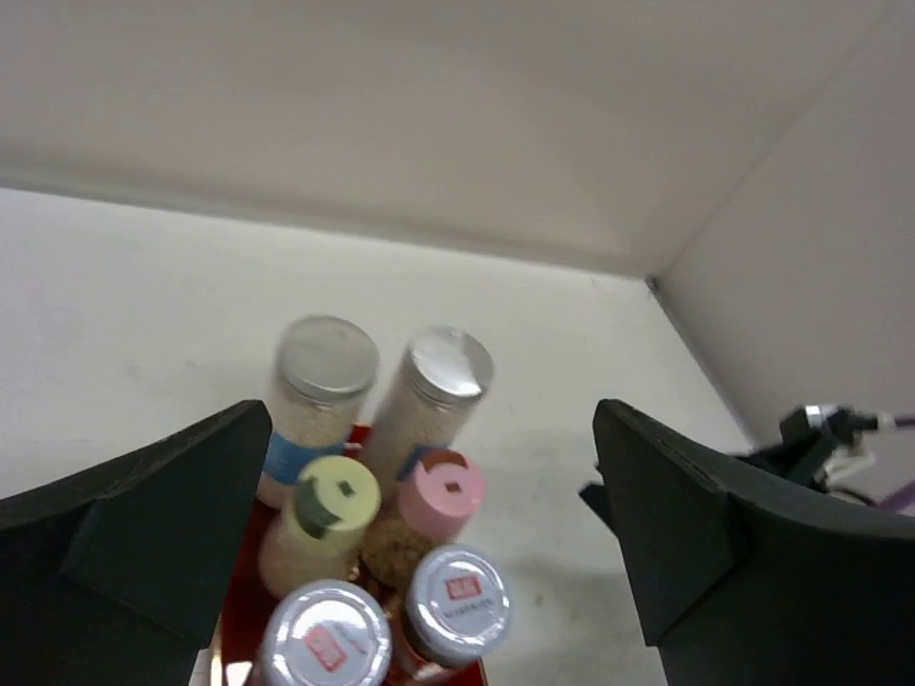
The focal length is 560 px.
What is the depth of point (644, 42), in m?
0.58
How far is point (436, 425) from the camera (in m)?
0.36
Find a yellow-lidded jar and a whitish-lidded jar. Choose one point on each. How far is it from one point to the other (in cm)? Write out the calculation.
Yellow-lidded jar: pixel (312, 542), depth: about 31.0 cm
Whitish-lidded jar: pixel (325, 368), depth: about 31.4 cm
Offset in the image plane: about 9.7 cm
Depth offset = 31.4 - 31.0 = 0.4 cm
Total distance = sqrt(offset in the image plane^2 + depth offset^2) = sqrt(9.7^2 + 0.4^2) = 9.7 cm
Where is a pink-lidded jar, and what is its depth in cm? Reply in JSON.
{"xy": [439, 496], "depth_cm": 33.7}
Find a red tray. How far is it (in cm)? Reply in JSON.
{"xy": [249, 606], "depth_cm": 35.2}
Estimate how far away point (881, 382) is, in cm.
61.3
